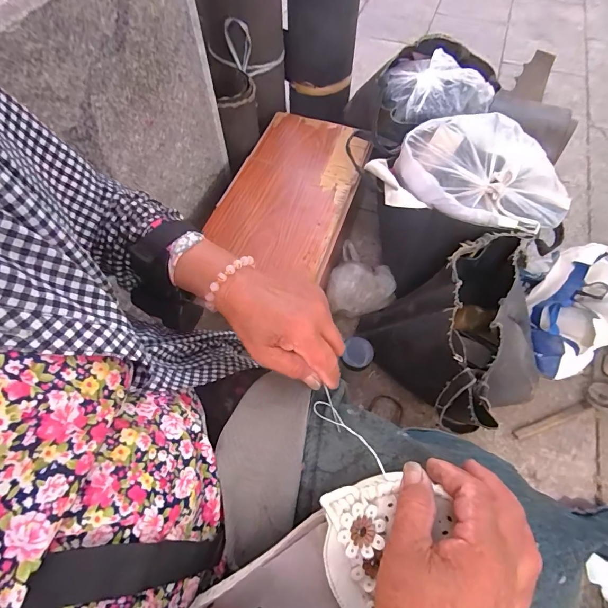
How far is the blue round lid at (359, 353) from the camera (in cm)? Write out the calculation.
Opposite edges: (357, 336), (357, 371)
Actual span ≈ 6.4 cm
Span in the image = 371 - 336 = 35 px
Focal length ≈ 370 px
Depth = focal length · actual span / span in the image = 370 · 6.4 / 35 = 67.7 cm
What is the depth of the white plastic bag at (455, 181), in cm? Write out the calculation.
Opposite edges: (367, 163), (570, 208)
Actual span ≈ 36.7 cm
Span in the image = √((570 - 367)² + (208 - 163)²) = 208 px
Depth = focal length · actual span / span in the image = 370 · 36.7 / 208 = 65.3 cm
